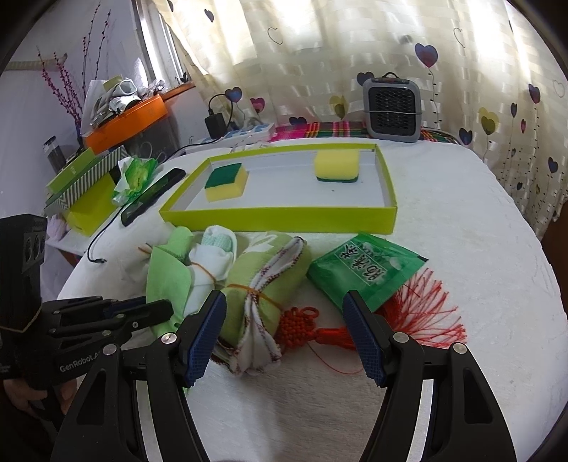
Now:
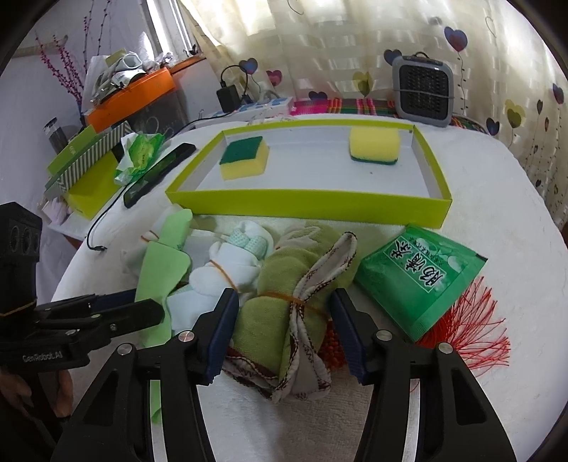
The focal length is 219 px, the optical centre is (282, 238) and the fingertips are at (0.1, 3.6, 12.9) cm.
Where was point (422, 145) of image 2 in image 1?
[381, 161]
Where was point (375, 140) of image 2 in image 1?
[336, 161]
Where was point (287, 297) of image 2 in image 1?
[245, 287]
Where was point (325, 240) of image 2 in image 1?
[280, 244]
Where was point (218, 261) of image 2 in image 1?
[197, 261]
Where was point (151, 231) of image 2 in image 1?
[148, 244]
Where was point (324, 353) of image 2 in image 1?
[281, 336]
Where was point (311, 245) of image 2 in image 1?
[268, 248]
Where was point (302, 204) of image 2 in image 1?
[272, 220]
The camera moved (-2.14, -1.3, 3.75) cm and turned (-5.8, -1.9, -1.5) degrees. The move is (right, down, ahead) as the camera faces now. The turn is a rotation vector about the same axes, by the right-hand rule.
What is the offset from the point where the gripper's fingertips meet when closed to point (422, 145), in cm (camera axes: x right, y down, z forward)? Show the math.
Same point in image 1: (381, 161)
Lens distortion: too large to triangulate
Depth ≈ 19.0 cm
Right of the camera ≈ 15.6 cm
Down from the camera ≈ -10.4 cm
From the fingertips = (right, down, depth) - fingertips = (15.6, -10.4, 19.0) - (0.1, 3.6, 12.9) = (15.5, -14.0, 6.1) cm
Between the fingers? no
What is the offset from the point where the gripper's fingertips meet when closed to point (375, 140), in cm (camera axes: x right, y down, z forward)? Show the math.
Same point in image 1: (336, 161)
Lens distortion: too large to triangulate
Depth ≈ 20.4 cm
Right of the camera ≈ 10.1 cm
Down from the camera ≈ -10.6 cm
From the fingertips = (right, down, depth) - fingertips = (10.1, -10.6, 20.4) - (0.1, 3.6, 12.9) = (10.0, -14.2, 7.5) cm
Between the fingers? no
